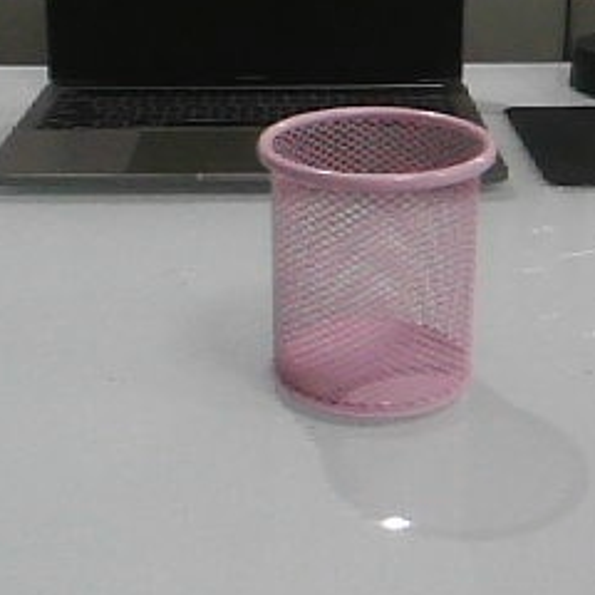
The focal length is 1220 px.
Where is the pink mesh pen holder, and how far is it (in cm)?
(375, 209), 42.7 cm
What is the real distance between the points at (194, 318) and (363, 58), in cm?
38.3
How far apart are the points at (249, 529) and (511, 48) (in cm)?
80.9
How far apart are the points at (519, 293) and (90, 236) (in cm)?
22.9
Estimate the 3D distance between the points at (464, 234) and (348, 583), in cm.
14.1
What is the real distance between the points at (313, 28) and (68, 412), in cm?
47.9
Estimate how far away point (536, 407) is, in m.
0.475
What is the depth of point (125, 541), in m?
0.399
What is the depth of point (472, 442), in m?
0.452
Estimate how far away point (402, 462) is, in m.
0.444
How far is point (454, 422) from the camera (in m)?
0.465
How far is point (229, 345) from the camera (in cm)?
53.1
